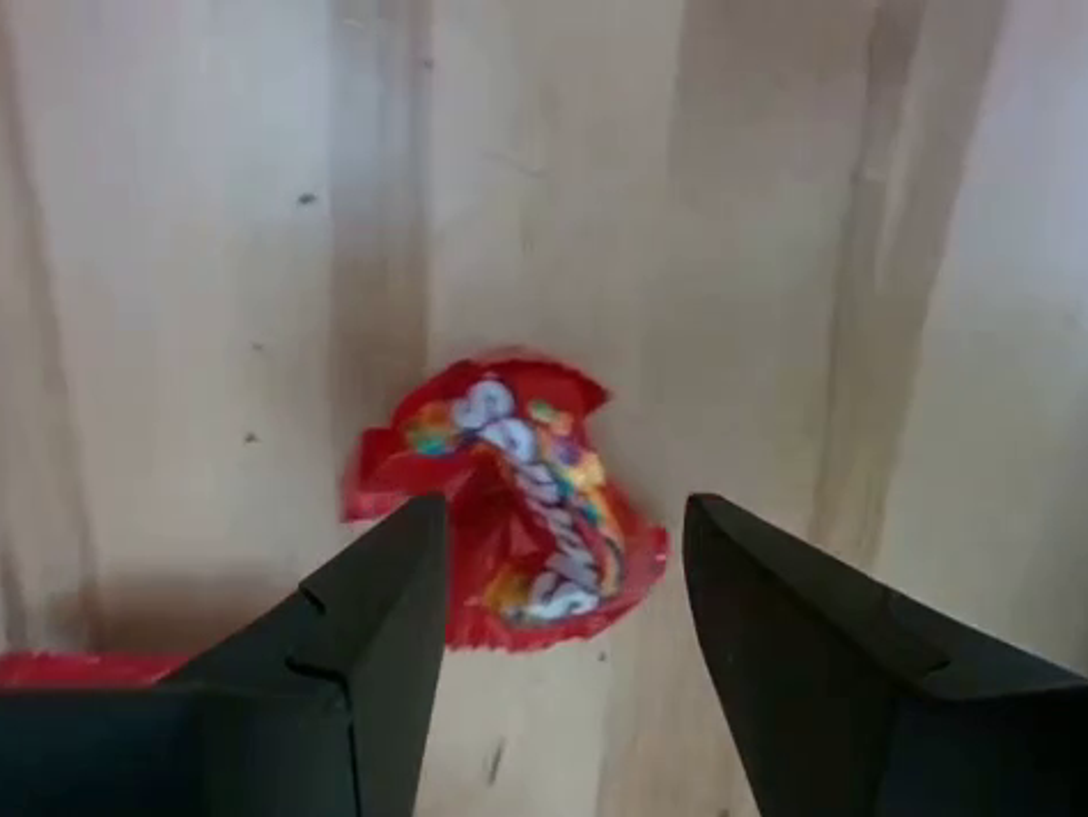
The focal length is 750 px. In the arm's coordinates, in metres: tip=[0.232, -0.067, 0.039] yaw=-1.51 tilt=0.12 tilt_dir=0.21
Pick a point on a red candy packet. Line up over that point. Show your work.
Red candy packet: pixel (485, 444)
Spot straight below the gripper: (577, 485)
Offset right in the image ≈ -0.016 m
Offset up in the image ≈ 0.007 m
Image right, in the arm's axes = (cos(yaw), sin(yaw)) = (cos(-1.51), sin(-1.51)) = (0.061, -0.998)
Image up, in the arm's axes = (-sin(yaw), cos(yaw)) = (0.998, 0.061)
Move = offset right × image right + offset up × image up = -0.016 × (0.061, -0.998) + 0.007 × (0.998, 0.061) = (0.006, 0.016) m
New position = tip + move = (0.232, -0.067) + (0.006, 0.016) = (0.238, -0.051) m
Distance to move = √(0.006² + 0.016²) = 0.017 m
Already lined up (within 0.02 m)? 0.017 < 0.02, so yes
